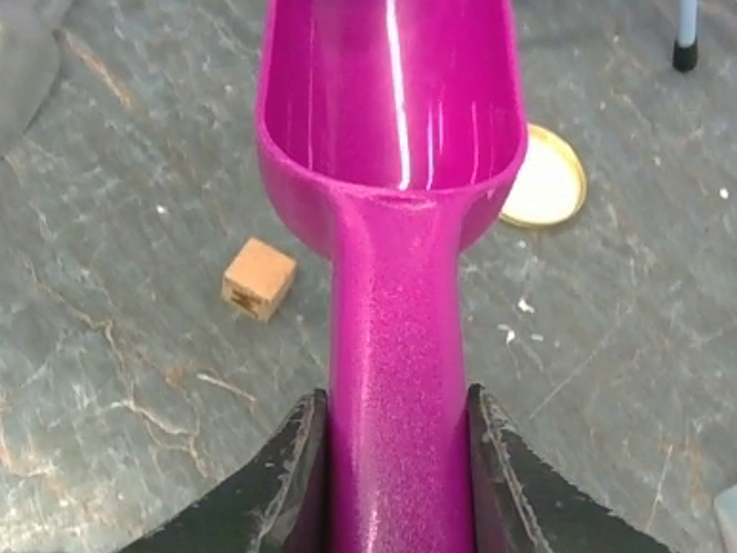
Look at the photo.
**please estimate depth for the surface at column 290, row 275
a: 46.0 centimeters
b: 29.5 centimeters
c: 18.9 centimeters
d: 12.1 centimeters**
a

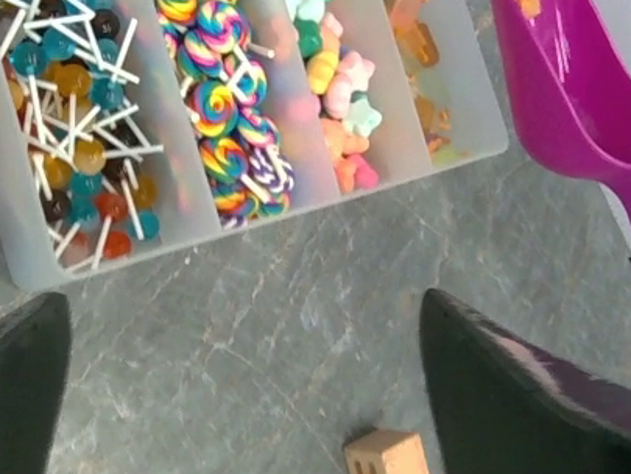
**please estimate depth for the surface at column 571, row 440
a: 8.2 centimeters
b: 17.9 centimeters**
a

